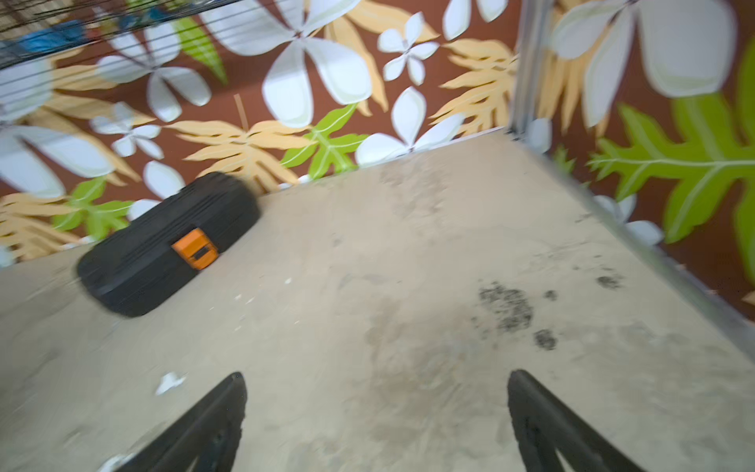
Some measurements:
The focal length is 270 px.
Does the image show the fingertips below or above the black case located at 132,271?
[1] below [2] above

[1]

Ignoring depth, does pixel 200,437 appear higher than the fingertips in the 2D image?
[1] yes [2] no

[2]

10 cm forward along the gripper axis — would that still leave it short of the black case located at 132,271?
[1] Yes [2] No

[1]

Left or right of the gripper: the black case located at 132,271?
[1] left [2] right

[1]

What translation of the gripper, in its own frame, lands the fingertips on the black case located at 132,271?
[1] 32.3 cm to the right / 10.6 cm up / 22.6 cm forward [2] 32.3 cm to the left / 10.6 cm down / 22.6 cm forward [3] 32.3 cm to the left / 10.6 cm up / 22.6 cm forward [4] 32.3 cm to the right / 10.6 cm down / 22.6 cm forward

[2]

